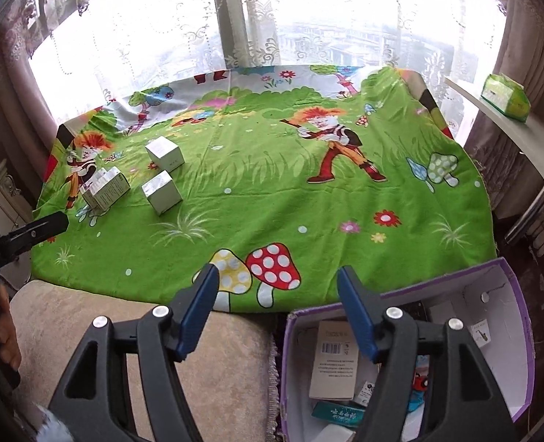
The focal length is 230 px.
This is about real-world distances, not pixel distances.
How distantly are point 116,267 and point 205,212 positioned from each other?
0.151m

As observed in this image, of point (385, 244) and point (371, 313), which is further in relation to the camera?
point (385, 244)

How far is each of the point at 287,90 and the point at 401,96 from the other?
0.978 ft

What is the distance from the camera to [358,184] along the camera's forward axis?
11.55 inches

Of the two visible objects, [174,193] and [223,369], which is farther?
[174,193]

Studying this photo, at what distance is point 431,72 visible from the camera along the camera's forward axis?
45.0cm

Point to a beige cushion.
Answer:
(217, 376)

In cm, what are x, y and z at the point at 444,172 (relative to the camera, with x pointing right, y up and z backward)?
(25.9, 6.9, -26.0)

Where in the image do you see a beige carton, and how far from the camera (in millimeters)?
(332, 361), 209 millimeters

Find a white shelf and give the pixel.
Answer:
[513, 127]

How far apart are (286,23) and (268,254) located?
620 millimetres

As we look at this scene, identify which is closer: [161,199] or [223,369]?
[223,369]

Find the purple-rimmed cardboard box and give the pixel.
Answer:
(524,332)

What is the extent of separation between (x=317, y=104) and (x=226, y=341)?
50.0cm

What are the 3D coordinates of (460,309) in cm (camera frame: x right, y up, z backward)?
(30.0, -15.0, -24.7)

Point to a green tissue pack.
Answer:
(506, 98)

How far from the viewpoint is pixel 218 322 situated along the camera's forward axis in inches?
7.69

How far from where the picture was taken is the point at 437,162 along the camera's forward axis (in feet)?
0.900

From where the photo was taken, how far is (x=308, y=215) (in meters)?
0.269

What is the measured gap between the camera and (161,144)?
0.356 m

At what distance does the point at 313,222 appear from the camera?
0.264 m

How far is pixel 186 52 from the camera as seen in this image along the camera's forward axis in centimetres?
50.7
